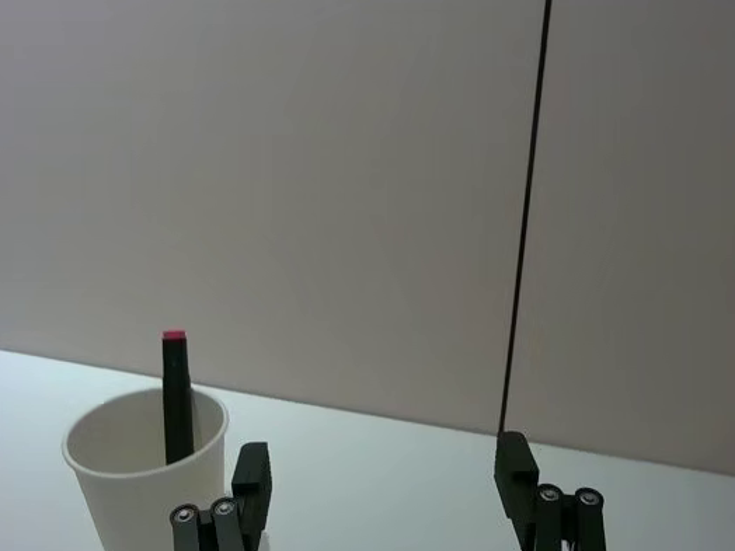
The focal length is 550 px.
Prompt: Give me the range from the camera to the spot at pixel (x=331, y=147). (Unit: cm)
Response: 45.6 cm.

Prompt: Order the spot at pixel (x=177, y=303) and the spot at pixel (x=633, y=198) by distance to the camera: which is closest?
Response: The spot at pixel (x=633, y=198).

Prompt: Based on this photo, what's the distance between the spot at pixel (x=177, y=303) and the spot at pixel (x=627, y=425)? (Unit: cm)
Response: 43.2 cm.

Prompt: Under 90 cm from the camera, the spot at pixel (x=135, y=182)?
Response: Yes.

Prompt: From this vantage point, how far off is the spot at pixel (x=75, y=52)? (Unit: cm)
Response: 48.9 cm.

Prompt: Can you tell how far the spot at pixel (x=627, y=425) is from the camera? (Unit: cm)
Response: 46.2 cm.

